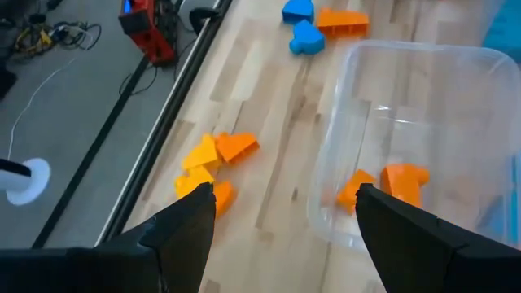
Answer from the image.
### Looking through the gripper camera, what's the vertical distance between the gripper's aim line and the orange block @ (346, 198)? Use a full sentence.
Seen from the wrist camera, the orange block @ (346, 198) sits off the gripper axis vertically, at 0.135 meters down.

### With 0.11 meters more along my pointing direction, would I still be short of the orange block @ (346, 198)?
Yes.

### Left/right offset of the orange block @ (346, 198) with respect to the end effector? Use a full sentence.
The side-to-side move that centers the gripper on the orange block @ (346, 198) is 0.106 meters to the right.

